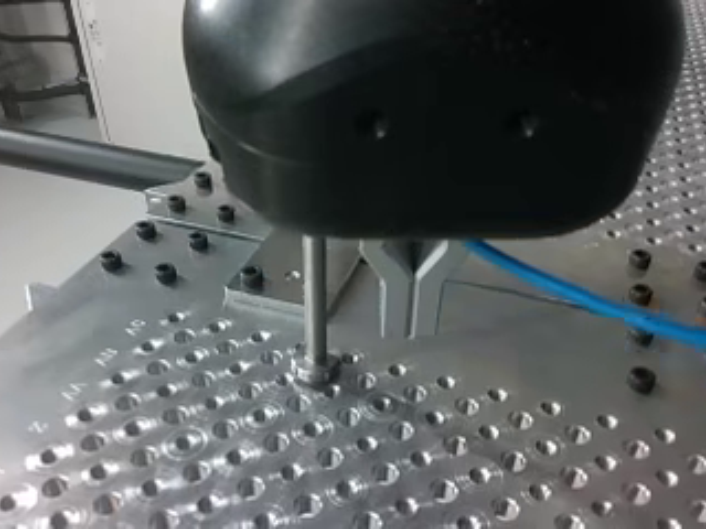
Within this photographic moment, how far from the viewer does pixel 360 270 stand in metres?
0.326

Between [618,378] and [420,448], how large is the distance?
0.090m

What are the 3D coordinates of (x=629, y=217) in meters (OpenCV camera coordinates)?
(0.153, -0.026, 0.372)

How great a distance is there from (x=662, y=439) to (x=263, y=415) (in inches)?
5.71

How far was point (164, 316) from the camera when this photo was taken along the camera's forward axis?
29.3 centimetres

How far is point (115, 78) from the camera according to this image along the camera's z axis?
1.774 meters

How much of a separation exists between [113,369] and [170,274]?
61mm

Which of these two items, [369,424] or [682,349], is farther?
[682,349]

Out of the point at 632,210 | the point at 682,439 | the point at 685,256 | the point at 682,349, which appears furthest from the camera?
the point at 632,210

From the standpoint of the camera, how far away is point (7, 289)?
4.849 feet

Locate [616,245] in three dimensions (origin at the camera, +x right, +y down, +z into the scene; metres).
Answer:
(0.137, -0.010, 0.348)

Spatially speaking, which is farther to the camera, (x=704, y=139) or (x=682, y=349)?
(x=704, y=139)

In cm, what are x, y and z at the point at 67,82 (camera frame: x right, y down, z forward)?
(-87.5, -55.7, 208.7)

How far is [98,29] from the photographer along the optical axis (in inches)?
67.25

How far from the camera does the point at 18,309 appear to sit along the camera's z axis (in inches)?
55.98

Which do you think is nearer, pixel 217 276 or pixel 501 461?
pixel 501 461

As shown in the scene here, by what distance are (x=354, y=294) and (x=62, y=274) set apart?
137.7cm

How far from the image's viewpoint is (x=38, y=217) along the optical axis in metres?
1.710

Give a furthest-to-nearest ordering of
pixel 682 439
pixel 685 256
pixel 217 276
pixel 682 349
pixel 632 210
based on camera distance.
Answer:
pixel 632 210 → pixel 685 256 → pixel 217 276 → pixel 682 349 → pixel 682 439

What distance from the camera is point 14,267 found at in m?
1.542

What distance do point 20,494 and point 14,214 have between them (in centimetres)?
169.2

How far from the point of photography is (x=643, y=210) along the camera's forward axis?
378 millimetres

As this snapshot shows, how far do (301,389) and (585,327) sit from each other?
0.422 feet
